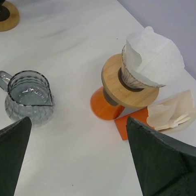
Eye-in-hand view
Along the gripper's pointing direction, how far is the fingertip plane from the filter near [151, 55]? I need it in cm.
14.0

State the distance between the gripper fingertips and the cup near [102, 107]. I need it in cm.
23.8

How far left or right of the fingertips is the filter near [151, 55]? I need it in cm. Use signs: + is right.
+11.5

